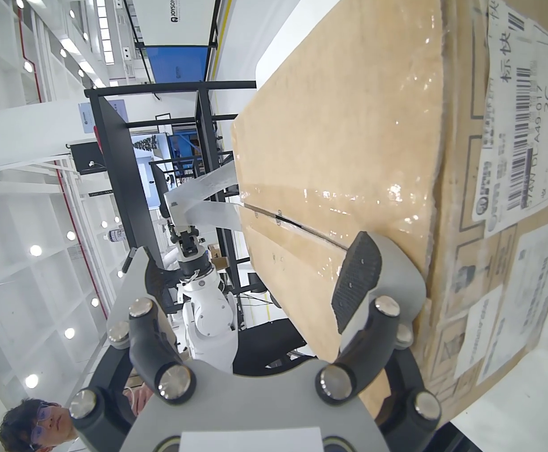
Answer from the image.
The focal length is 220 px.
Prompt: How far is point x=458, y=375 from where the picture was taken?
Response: Roughly 10.2 centimeters.

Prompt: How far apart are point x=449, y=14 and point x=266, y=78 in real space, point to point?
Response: Roughly 58.1 centimeters.

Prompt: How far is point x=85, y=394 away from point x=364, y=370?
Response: Roughly 8.4 centimeters.

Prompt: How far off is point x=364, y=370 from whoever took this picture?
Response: Roughly 6.3 centimeters.

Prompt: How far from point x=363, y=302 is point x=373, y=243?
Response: Roughly 2.4 centimeters.

